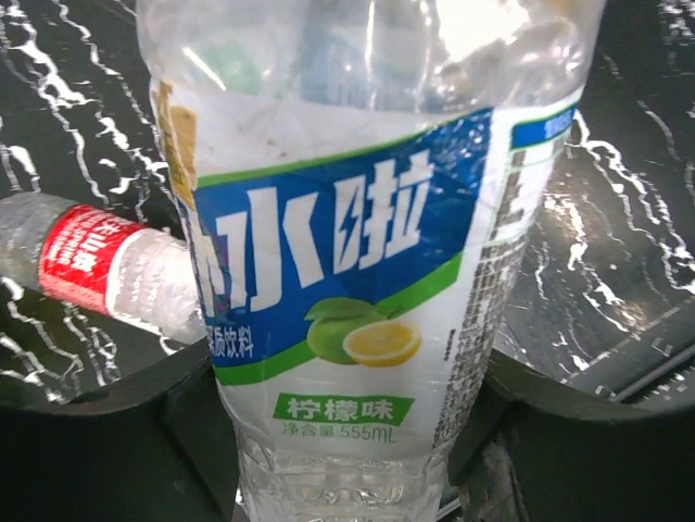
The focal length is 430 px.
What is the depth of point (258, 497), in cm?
10.3
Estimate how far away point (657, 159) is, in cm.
32.1
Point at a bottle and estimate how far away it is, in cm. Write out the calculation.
Position in the image: (76, 252)
Endpoints: (88, 308), (119, 218)
Span in pixels = sqrt((119 - 88)^2 + (308 - 218)^2) = 95 px
Actual span ≈ 6.1 cm
Distance from the camera = focal length * actual span / span in pixels = 430 * 6.1 / 95 = 27.6 cm
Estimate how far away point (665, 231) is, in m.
0.321
